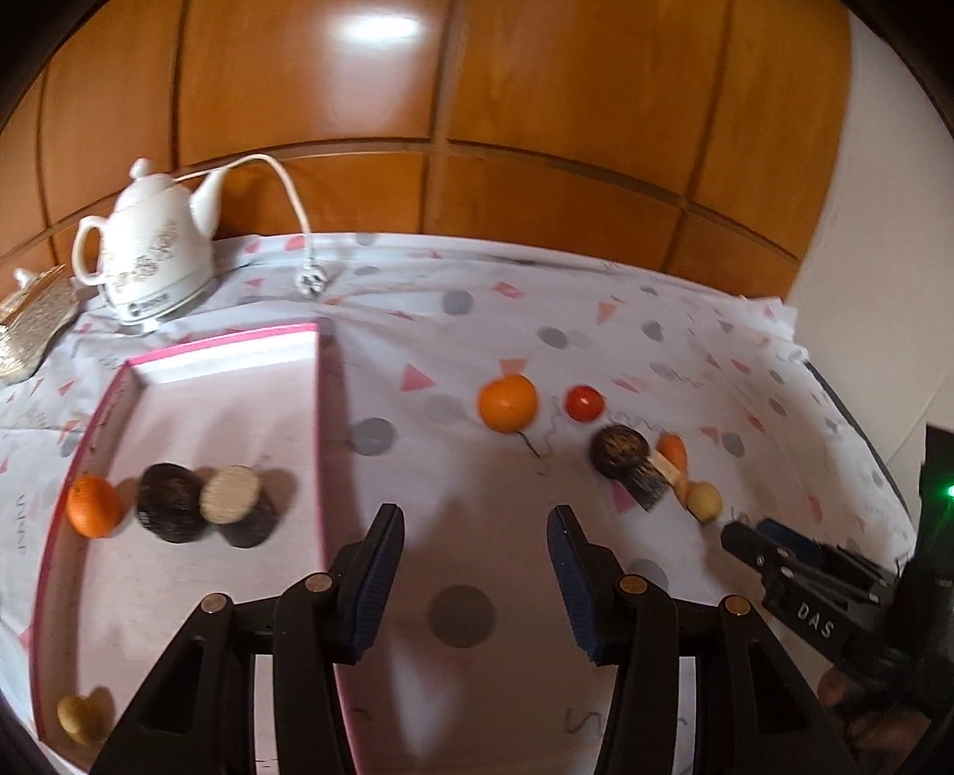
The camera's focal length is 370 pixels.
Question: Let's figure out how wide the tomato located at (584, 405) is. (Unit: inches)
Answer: Approximately 1.1 in.

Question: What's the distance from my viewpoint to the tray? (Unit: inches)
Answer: Depth: 8.6 in.

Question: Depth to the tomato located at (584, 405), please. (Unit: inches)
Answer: 10.2 in or so.

